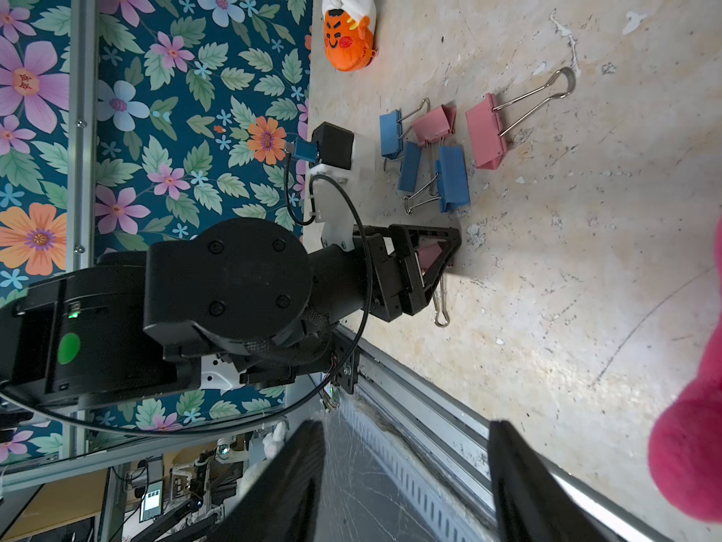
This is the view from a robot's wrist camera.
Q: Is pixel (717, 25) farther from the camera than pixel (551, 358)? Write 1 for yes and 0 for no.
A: 0
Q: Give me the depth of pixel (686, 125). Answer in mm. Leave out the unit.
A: 132
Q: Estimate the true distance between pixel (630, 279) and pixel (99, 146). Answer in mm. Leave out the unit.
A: 856
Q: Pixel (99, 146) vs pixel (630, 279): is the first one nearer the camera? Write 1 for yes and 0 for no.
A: 0
